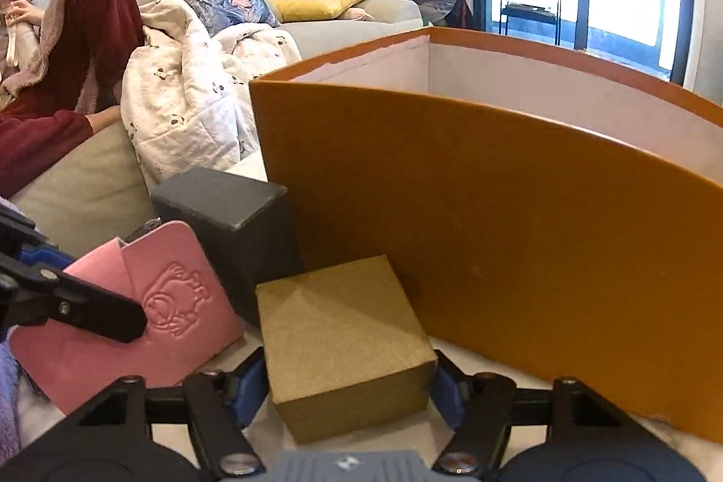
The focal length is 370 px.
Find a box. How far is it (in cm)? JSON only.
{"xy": [349, 355], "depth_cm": 11.5}
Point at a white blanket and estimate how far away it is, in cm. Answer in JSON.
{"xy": [186, 103], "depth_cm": 60.0}
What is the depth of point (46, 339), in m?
0.110
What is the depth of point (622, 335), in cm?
11.9
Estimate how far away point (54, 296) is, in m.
0.099
